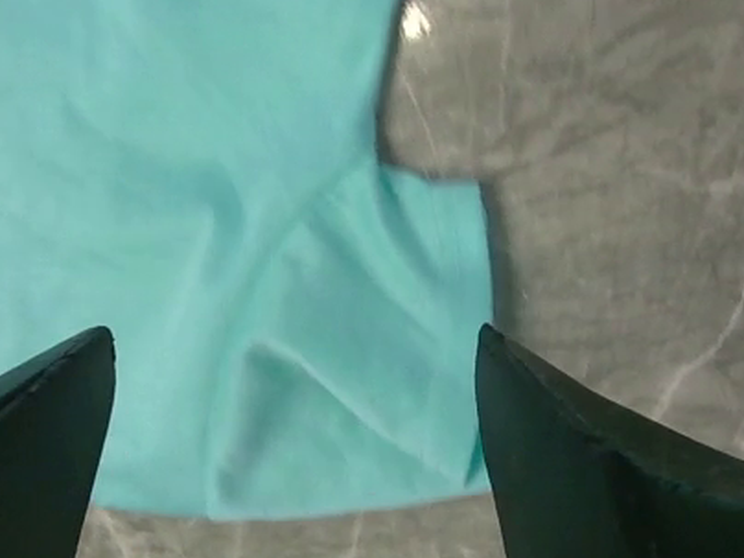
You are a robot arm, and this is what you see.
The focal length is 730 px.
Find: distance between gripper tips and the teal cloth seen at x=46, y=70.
0.205 m.

